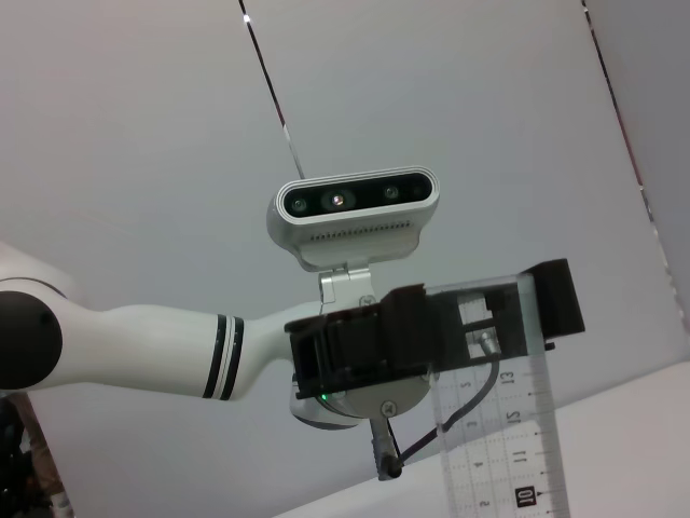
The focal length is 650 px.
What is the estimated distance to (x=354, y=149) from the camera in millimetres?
808

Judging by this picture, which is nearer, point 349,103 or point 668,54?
point 668,54

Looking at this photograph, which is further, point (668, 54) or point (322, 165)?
point (322, 165)

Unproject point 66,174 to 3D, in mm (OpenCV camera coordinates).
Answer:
(-337, -102, 778)

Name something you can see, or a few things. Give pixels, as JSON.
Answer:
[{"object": "ruler", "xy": [507, 432]}]

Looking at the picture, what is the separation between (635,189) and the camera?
32.72 inches

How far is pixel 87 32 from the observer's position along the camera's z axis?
30.49 inches

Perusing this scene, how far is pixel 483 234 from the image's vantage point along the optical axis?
0.824m

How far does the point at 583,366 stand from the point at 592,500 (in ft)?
0.892

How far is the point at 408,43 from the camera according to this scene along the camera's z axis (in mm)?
807

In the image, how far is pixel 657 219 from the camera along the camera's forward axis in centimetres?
82.6

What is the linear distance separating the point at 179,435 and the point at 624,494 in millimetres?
503

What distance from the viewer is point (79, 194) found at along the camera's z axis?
2.560ft

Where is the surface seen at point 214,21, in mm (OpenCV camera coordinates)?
(-165, -286, 786)

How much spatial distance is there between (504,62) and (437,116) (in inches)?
4.16

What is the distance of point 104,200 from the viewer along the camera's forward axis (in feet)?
2.568

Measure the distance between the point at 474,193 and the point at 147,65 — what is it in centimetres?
42.6
